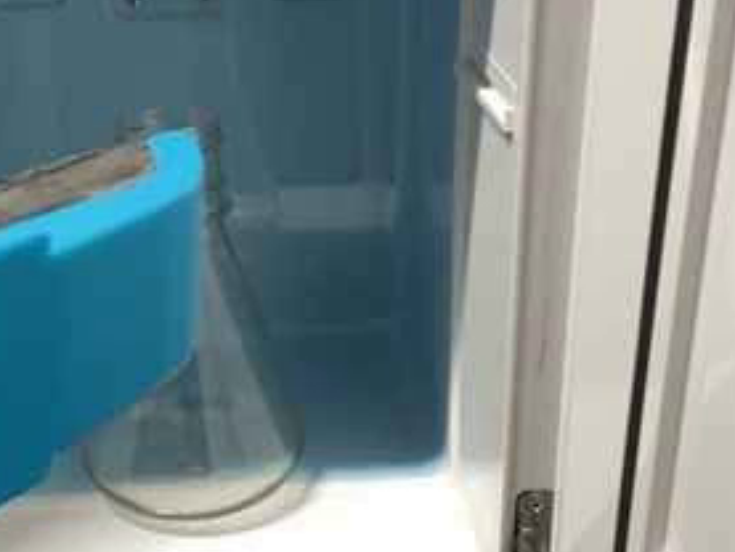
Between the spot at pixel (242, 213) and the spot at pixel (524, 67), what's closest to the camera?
The spot at pixel (524, 67).
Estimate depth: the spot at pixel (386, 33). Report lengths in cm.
48.1 cm.
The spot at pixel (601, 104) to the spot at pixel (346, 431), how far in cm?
21.9 cm.
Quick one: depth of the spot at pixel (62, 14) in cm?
46.0 cm.
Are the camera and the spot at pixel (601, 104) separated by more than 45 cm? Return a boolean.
False
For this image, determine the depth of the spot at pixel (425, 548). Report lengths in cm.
39.9 cm.
